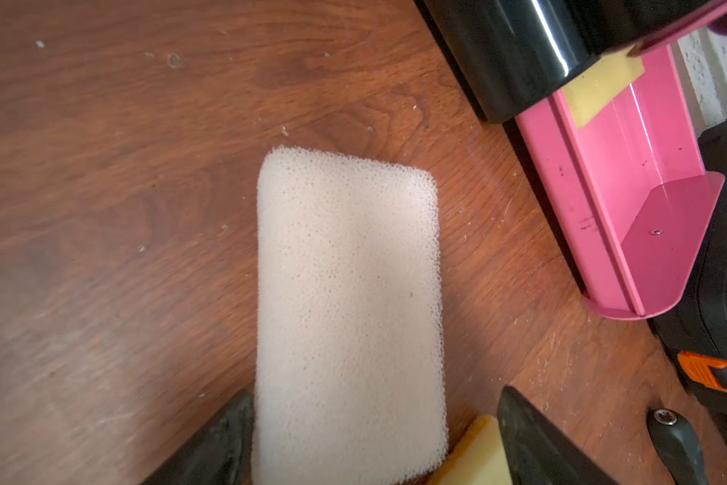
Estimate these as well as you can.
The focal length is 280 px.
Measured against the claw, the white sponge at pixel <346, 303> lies left.
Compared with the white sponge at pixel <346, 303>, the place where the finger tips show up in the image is lower.
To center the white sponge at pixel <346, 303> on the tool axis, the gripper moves 0.012 m to the left and 0.025 m up.
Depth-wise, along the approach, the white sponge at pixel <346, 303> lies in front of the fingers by 0.020 m.
